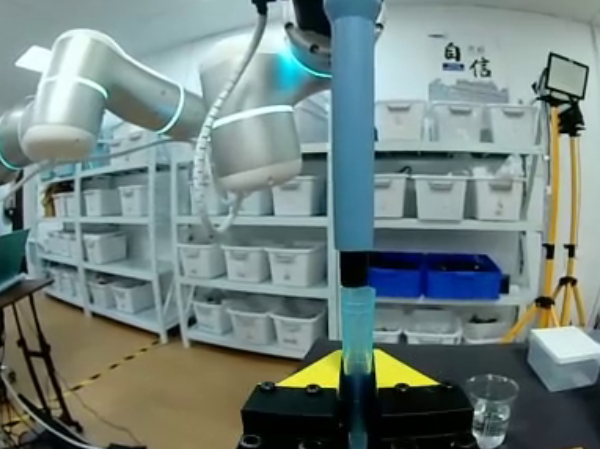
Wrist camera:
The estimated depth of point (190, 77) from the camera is 277cm.
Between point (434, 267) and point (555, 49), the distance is 196cm.
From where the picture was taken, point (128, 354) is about 211cm away.
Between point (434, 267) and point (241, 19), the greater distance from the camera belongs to point (241, 19).
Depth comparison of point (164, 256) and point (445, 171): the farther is point (164, 256).
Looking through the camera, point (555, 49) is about 169cm away.
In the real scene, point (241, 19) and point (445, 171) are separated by 214cm, point to point.
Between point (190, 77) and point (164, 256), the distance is 163cm.
